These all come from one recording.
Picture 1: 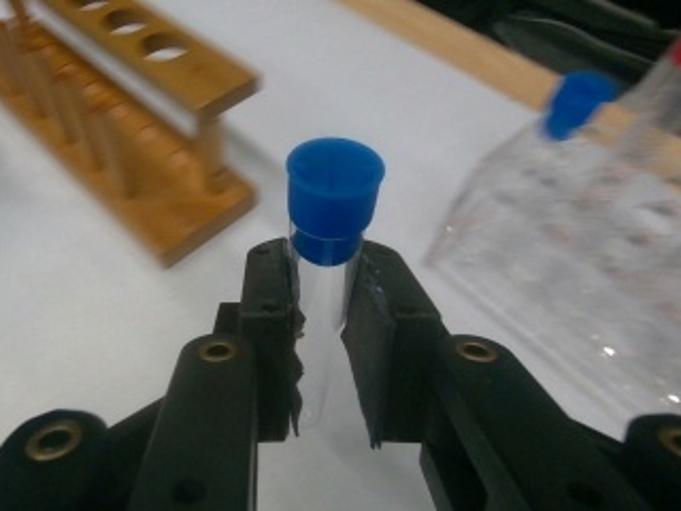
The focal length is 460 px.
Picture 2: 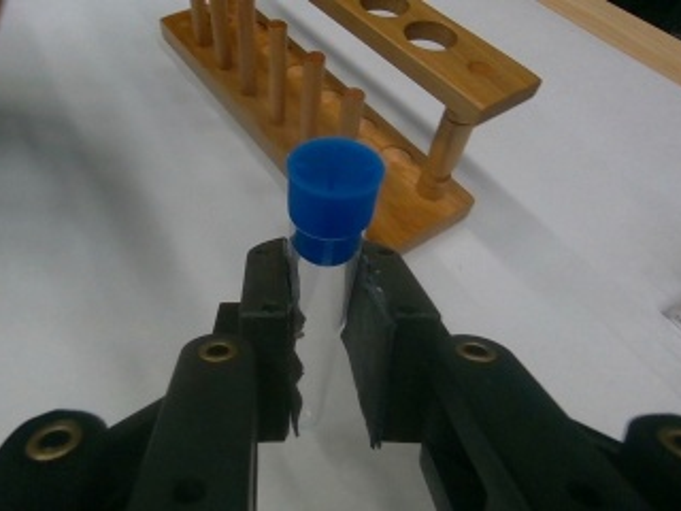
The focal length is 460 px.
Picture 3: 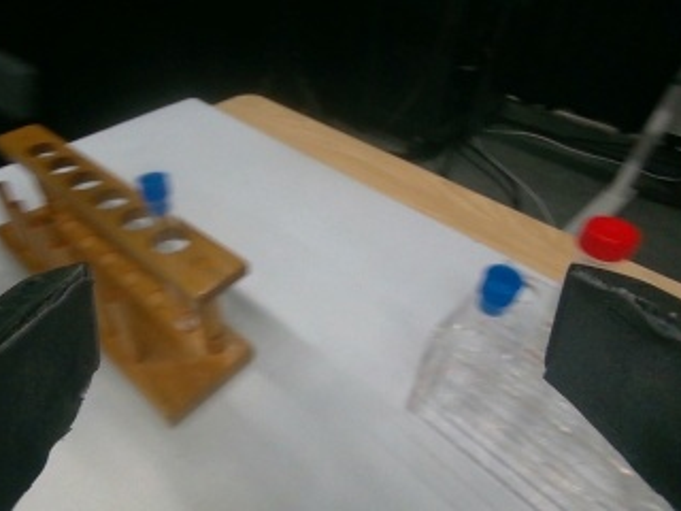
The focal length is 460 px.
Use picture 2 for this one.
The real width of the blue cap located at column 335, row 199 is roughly 1.3 cm.
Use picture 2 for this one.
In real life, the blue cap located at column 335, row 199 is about 2.1 cm long.
